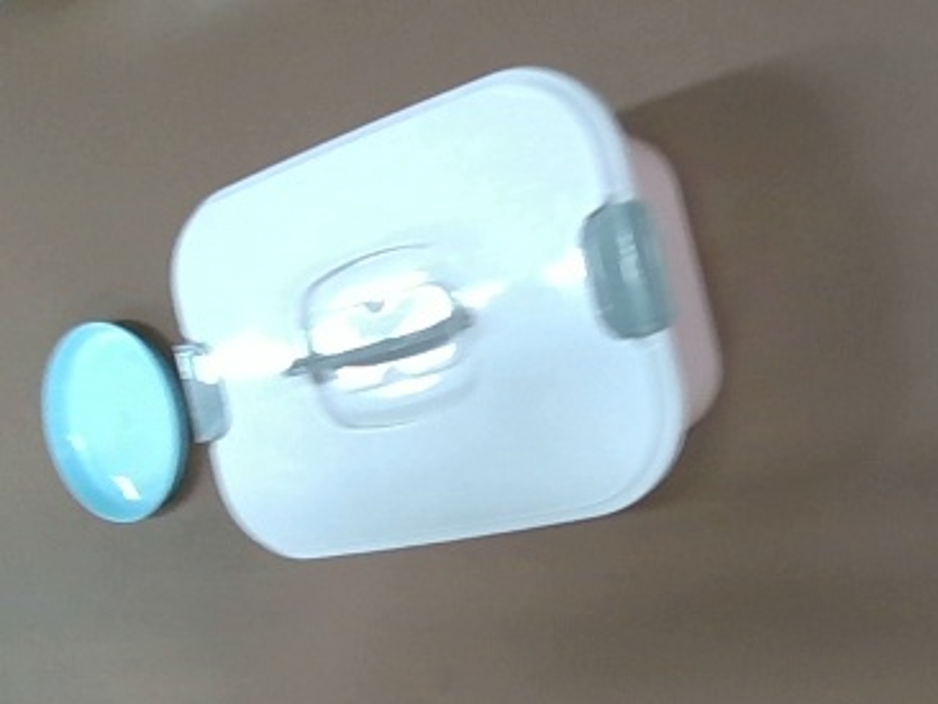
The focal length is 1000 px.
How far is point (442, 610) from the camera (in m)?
0.767
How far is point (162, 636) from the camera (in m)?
0.925
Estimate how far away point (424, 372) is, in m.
0.555
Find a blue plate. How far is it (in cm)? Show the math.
Pixel: (116, 408)
Edges: (115, 326), (115, 520)
Apparent size = 520 - 326 = 194 px
Actual size: about 18.1 cm
Distance = focal length * actual size / apparent size = 1000 * 18.1 / 194 = 93.3 cm
